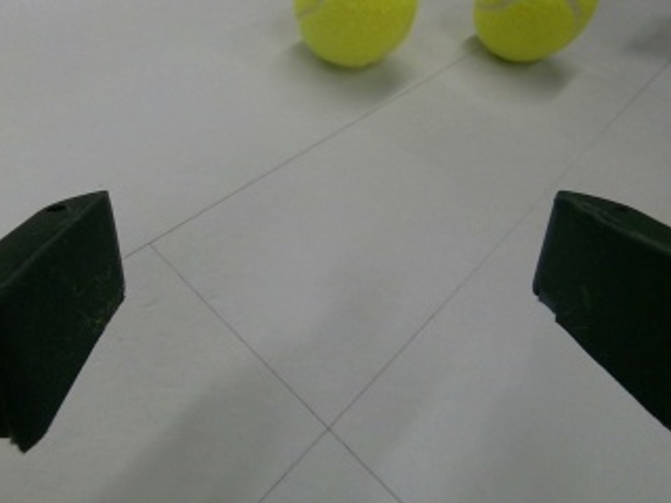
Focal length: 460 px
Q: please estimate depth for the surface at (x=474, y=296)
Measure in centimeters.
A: about 17.9 cm
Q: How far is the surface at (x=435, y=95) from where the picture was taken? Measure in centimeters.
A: about 26.1 cm
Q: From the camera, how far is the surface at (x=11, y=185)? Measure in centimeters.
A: about 16.8 cm
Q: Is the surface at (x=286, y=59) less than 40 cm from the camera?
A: yes
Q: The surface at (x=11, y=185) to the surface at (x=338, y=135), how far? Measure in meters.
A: about 0.143 m
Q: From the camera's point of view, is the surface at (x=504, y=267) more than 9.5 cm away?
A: yes
